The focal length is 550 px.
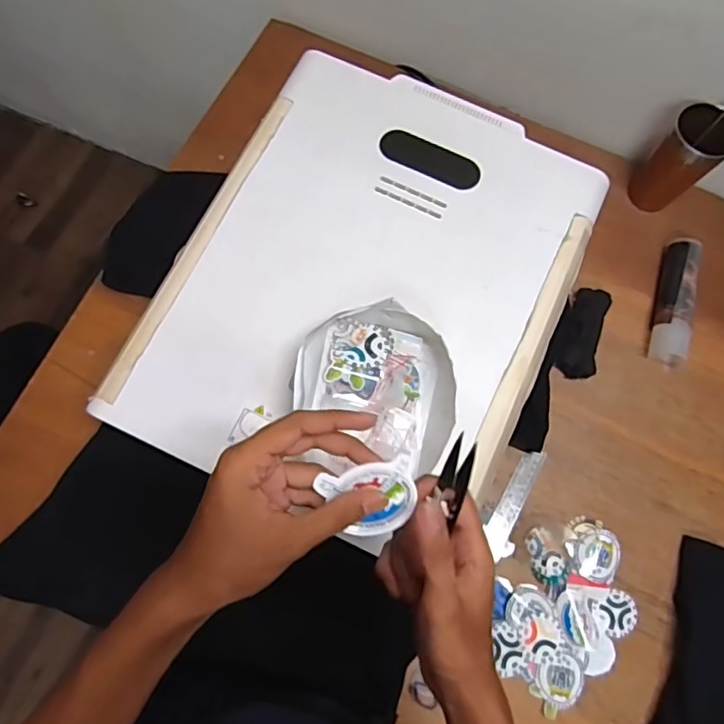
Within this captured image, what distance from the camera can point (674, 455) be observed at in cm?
73.7

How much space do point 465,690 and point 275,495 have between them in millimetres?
166

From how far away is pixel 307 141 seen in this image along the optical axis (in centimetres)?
64.2

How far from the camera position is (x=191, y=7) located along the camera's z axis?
6.126 feet

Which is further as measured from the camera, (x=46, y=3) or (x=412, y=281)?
(x=46, y=3)

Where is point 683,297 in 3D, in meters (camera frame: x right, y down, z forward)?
(0.441, -0.089, 0.759)

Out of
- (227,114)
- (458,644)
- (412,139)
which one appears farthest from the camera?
(227,114)

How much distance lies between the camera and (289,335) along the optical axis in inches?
23.49

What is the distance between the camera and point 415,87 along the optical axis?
677 millimetres

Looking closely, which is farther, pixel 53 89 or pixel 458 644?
pixel 53 89

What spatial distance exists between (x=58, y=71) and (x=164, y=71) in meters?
0.339

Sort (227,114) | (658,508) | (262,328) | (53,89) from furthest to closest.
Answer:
(53,89), (227,114), (658,508), (262,328)

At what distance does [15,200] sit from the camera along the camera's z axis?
5.532 ft

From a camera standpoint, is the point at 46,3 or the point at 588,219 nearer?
the point at 588,219

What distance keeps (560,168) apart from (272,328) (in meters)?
0.380

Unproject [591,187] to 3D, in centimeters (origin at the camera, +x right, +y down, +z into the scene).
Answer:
(26.6, -20.2, 64.1)

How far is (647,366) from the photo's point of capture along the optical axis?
76.8 centimetres

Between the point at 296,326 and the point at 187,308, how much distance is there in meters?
0.116

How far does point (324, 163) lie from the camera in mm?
636

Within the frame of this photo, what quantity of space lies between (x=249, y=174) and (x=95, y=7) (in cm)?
162.8

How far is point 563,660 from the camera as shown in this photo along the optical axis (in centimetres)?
65.7

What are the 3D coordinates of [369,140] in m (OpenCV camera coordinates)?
(0.009, -0.260, 0.649)

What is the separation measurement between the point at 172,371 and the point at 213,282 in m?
0.104
